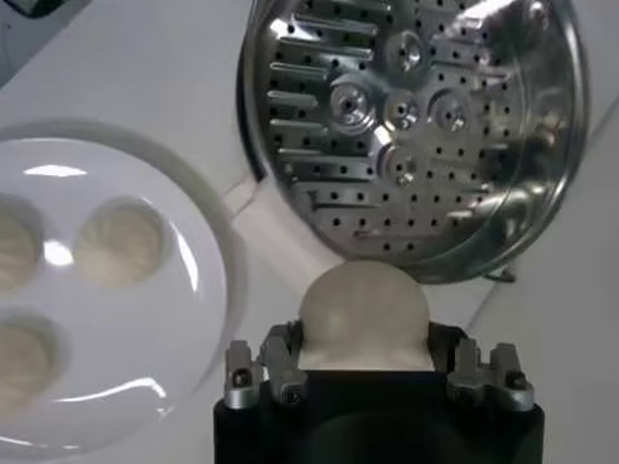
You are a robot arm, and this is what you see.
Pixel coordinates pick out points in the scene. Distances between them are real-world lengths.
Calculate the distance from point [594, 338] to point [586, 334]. Around 0.016 metres
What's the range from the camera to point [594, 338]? Around 0.560 metres
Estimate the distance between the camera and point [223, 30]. Around 0.482 metres
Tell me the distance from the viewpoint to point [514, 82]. Around 0.398 metres
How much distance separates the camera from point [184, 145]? Around 0.477 metres
